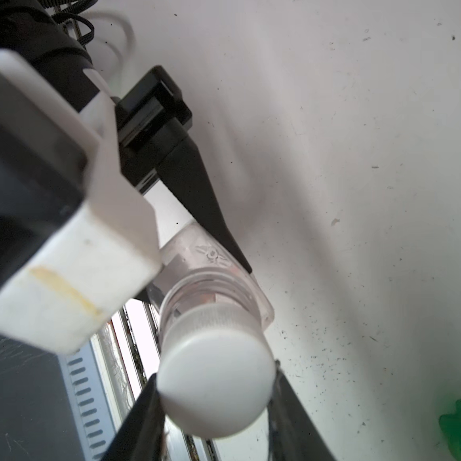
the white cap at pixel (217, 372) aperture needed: 36 mm.
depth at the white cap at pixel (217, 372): 80 mm.
